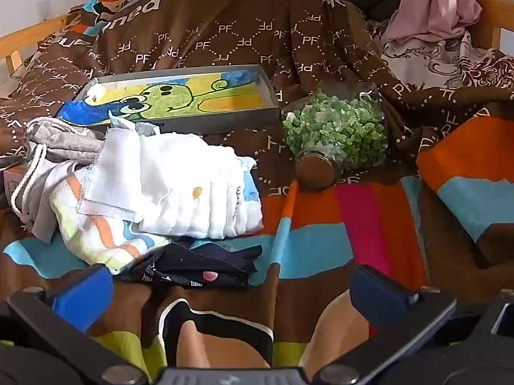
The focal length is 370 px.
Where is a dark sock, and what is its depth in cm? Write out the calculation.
Position in the image: (197, 266)
Edge pixels: (138, 264), (254, 266)
Size in the image = sqrt((254 - 138)**2 + (266 - 264)**2) = 116 px
True size ~ 9.4 cm
Distance = focal length * true size / size in the image = 370 * 9.4 / 116 = 30.0 cm
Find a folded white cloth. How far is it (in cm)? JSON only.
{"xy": [197, 180], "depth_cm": 35.2}
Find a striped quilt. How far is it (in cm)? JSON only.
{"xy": [502, 180], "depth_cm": 28.8}
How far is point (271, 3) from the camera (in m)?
0.858
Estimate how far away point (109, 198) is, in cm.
32.3
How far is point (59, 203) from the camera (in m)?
0.314
